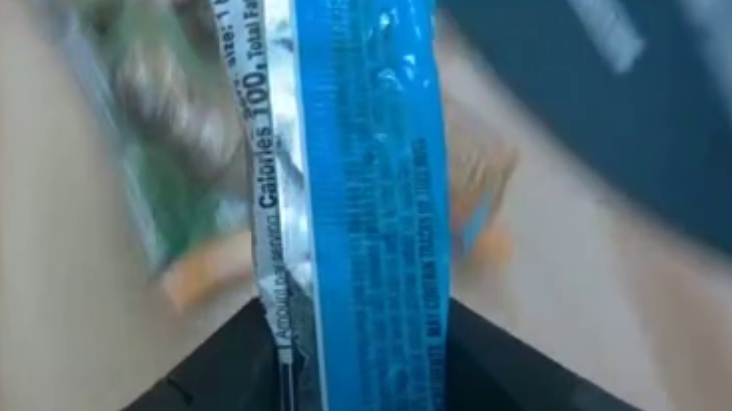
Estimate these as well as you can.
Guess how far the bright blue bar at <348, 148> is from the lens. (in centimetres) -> 8.6 cm.
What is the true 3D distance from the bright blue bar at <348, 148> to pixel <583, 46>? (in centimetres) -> 20.5 cm.
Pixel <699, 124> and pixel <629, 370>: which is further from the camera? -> Pixel <699, 124>.
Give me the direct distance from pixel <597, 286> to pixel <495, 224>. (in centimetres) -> 4.0 cm.
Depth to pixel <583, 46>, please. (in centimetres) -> 26.4 cm.
